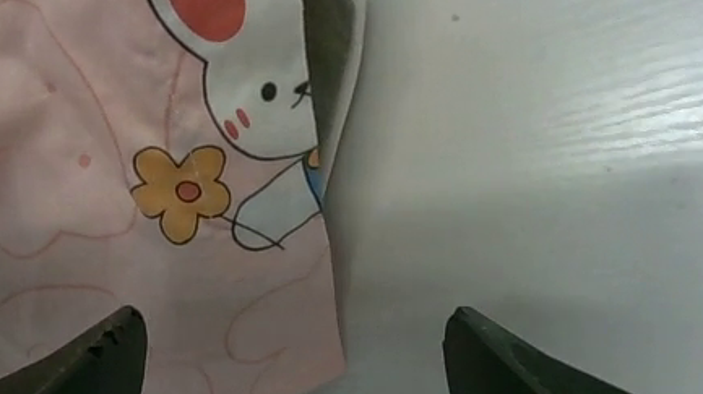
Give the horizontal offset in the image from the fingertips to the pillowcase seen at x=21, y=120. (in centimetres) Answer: left: 7.0
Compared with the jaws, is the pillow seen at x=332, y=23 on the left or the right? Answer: right
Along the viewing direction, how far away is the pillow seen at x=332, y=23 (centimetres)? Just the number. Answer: 20.6
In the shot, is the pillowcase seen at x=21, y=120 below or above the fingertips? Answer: above
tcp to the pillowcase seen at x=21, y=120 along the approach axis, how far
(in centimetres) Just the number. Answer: 4.8
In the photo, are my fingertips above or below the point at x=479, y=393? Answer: above
